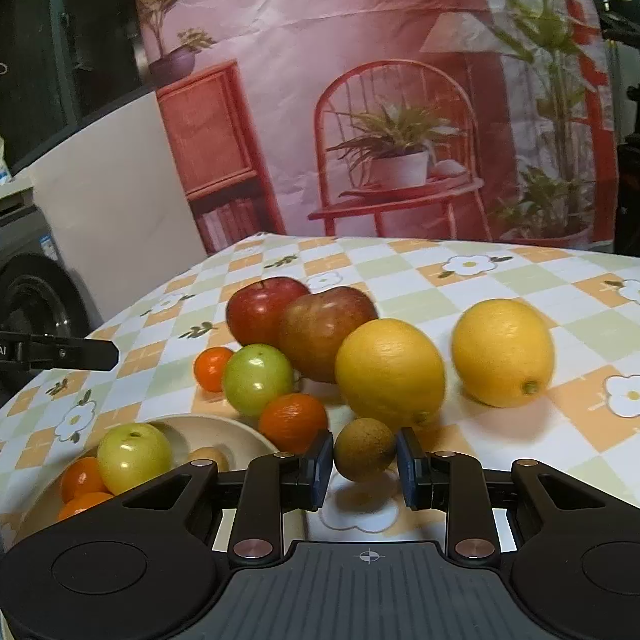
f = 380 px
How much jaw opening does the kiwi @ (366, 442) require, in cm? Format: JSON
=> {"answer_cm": 2.2}
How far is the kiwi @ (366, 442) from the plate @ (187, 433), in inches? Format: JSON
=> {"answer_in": 5.0}
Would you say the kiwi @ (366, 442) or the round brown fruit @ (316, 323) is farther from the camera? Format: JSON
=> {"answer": "round brown fruit"}
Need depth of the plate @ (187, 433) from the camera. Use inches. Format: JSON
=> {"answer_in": 8.1}
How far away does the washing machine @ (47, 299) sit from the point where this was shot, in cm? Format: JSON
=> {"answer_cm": 94.0}
